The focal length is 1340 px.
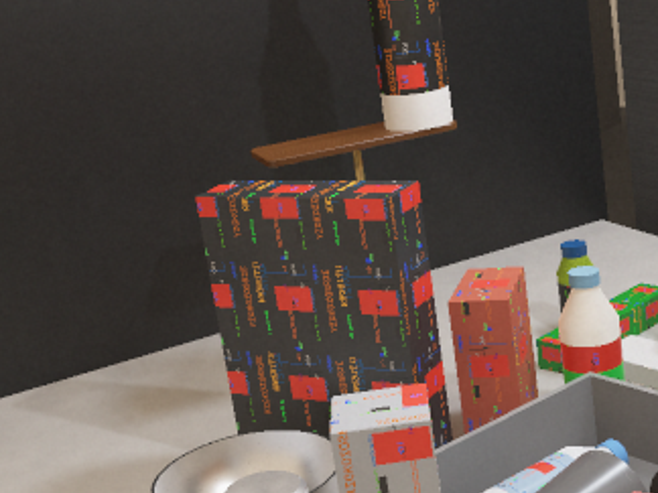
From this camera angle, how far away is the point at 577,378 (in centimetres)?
125.5

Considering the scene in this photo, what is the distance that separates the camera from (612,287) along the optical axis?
1.703m

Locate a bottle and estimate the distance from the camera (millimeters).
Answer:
(403, 9), 1424 millimeters

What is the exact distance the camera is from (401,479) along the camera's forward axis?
890 millimetres

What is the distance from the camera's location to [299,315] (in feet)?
4.195

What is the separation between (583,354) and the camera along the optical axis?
1.266m

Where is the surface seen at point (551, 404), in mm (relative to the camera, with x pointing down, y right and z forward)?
(147, 205, 1230)

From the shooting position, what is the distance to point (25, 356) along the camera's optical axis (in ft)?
5.467

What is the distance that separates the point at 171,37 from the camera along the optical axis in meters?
1.662

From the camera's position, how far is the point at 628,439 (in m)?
1.239
